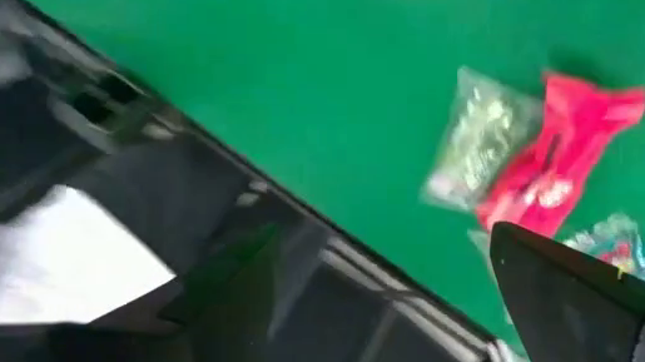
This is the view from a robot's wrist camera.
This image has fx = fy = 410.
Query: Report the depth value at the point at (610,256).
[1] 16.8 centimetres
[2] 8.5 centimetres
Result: 1
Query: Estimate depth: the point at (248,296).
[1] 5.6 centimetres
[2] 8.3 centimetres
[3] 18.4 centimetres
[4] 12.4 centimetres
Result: 2
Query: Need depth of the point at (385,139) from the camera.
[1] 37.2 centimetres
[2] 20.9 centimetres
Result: 2
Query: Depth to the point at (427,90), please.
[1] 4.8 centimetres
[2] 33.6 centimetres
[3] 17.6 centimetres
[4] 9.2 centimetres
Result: 3
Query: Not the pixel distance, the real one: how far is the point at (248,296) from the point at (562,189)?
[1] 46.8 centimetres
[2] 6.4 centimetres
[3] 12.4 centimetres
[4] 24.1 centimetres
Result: 3
